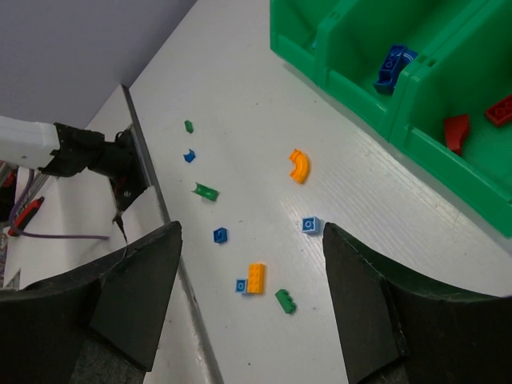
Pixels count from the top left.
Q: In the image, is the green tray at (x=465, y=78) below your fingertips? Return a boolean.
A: false
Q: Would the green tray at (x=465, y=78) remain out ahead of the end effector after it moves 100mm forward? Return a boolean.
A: true
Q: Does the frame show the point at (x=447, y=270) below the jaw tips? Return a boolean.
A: true
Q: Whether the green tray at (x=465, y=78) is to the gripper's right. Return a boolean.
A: true
